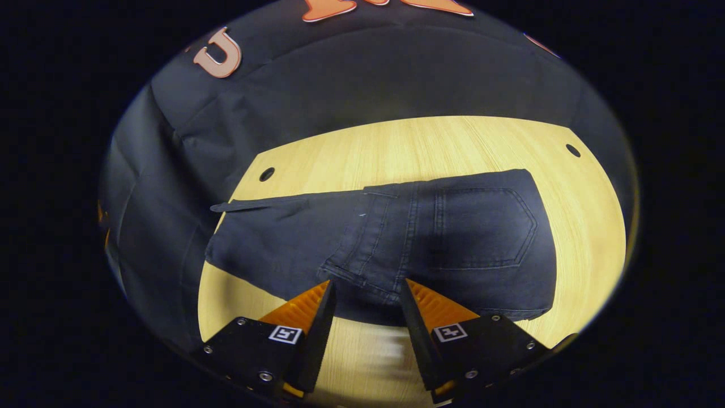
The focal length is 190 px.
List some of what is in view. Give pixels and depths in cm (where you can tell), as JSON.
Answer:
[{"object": "wooden table", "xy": [583, 204]}, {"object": "jeans", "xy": [396, 243], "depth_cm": 20.1}]

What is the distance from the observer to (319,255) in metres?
0.231

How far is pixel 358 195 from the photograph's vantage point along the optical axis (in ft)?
0.885

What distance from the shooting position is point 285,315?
0.285 ft

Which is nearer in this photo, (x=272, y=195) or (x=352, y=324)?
(x=352, y=324)

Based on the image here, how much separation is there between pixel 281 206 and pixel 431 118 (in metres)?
0.404

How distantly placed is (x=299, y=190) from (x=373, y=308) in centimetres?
28.4

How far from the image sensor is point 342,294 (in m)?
0.182

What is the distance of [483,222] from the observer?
179 millimetres

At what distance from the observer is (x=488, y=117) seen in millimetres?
322

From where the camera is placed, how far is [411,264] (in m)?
0.180

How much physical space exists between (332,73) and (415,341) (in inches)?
19.28

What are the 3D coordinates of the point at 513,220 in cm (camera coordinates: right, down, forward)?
(18.3, 1.6, 16.6)

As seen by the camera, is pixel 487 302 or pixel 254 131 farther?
pixel 254 131

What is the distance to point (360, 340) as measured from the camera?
0.158 m

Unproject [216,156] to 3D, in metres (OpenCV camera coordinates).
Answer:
(-0.602, -0.243, 0.534)

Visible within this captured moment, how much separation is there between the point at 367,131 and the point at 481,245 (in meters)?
0.374

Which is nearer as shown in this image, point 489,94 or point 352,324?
point 352,324
